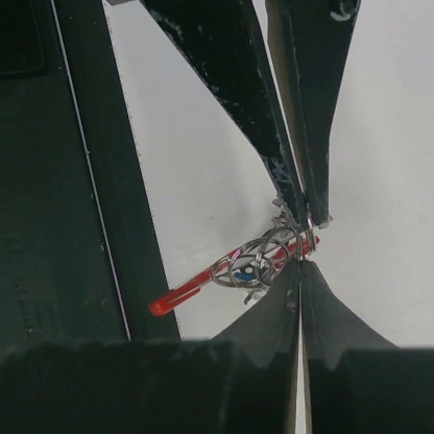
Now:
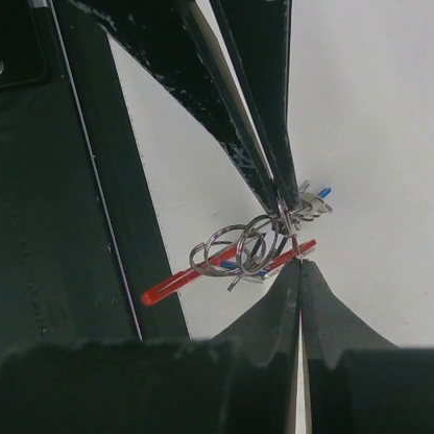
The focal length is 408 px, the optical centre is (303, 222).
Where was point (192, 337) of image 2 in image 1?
[186, 337]
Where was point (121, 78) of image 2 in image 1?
[121, 74]
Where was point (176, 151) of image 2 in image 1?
[175, 152]
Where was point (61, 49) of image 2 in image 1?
[58, 40]
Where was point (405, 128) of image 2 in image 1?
[402, 140]
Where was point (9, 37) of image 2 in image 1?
[5, 23]
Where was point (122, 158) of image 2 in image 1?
[118, 155]
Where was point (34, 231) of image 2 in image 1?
[24, 227]
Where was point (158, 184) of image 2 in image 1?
[154, 184]
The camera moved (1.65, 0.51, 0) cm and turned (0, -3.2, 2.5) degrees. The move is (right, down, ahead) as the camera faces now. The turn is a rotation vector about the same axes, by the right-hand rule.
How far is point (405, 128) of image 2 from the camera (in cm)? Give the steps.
Match in image 1: (402, 140)
Lens distortion: small
With the camera's turn undone = (402, 140) rotated by (0, 3.2, -2.5) degrees = (423, 134)
Shift in x = 423 − 405 = 18 px
Pixels from centre = 423 − 303 = 120 px
Depth = (focal length × move right − pixels from centre × move ahead) / shift = (408 × 1.65 − 120 × 0) / 18 = (673.2 − 0) / 18 = 673.2 / 18 = 37.4 cm
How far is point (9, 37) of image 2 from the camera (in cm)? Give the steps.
Match in image 1: (5, 23)
Lens distortion: small
With the camera's turn undone = (5, 23) rotated by (0, 3.2, -2.5) degrees = (31, 43)
Shift in x = 31 − 9 = 22 px
Pixels from centre = 31 − 303 = -272 px
Depth = (focal length × move right − pixels from centre × move ahead) / shift = (408 × 1.65 − (-272) × 0) / 22 = (673.2 − 0) / 22 = 673.2 / 22 = 30.6 cm
